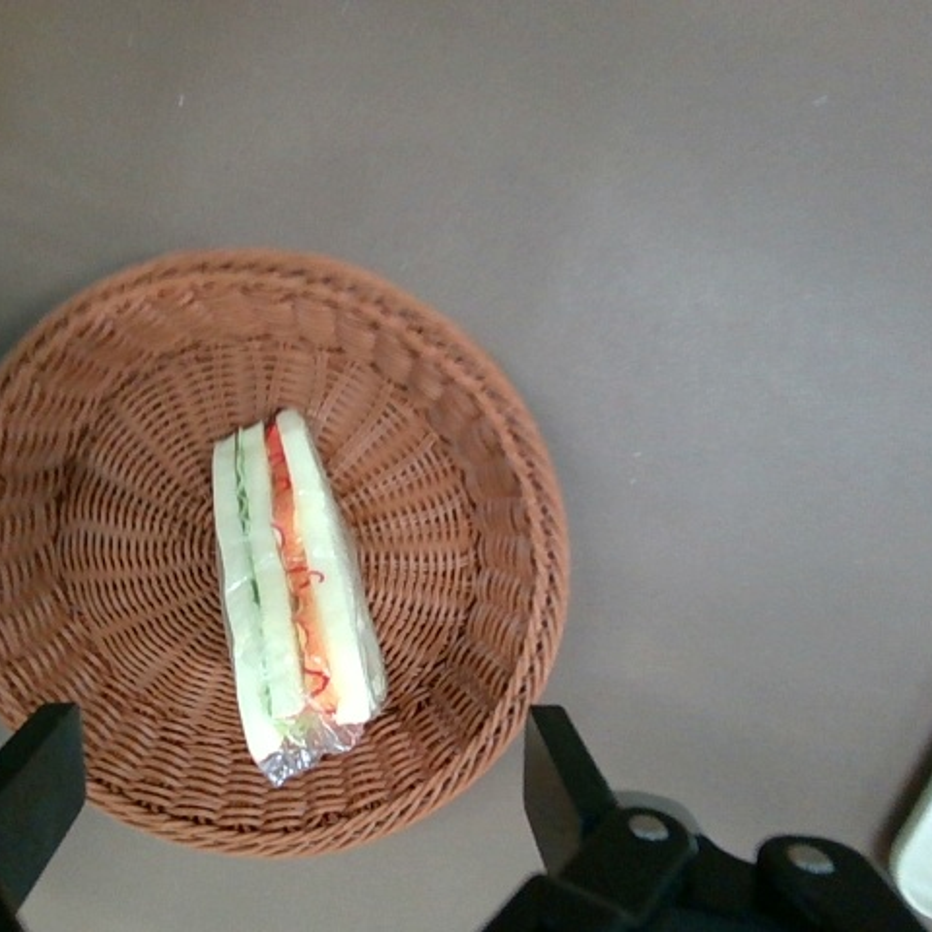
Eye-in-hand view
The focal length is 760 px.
To centre the sandwich in the photo, should the camera be panned left or right? Format: JSON Answer: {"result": "left"}
Suppose you trimmed away the left half of the picture. Would most of the sandwich remain? Format: JSON Answer: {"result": "no"}
If the right half of the photo were blacked out, could you still see the part of the basket seen at (32, 583)? Format: JSON Answer: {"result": "yes"}
